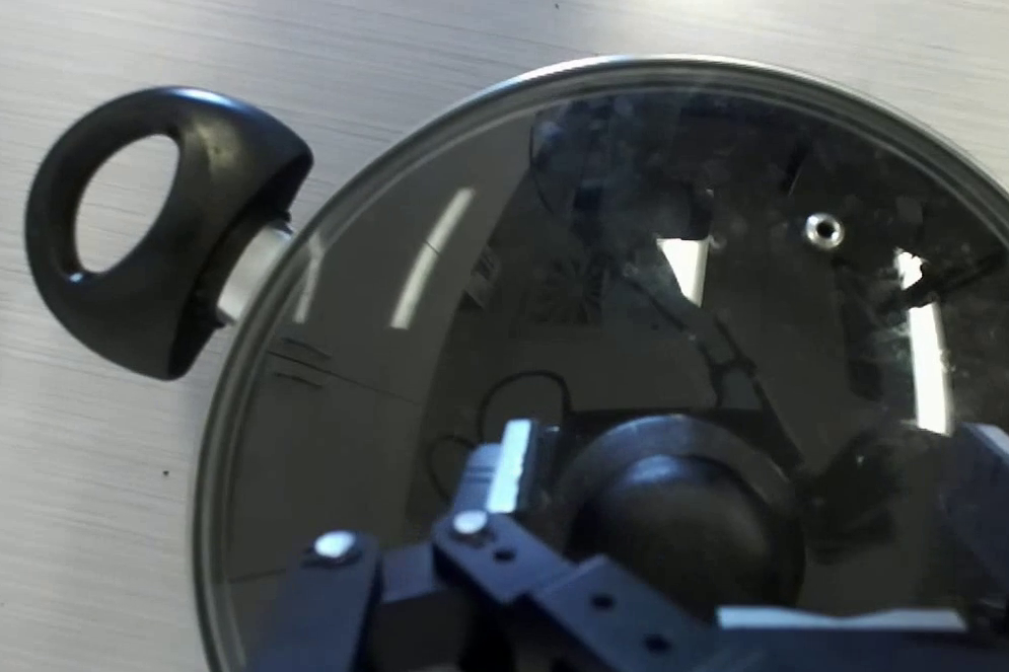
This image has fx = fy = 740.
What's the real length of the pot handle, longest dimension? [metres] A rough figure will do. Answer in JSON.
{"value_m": 0.08}

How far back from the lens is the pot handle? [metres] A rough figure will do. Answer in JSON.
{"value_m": 0.22}

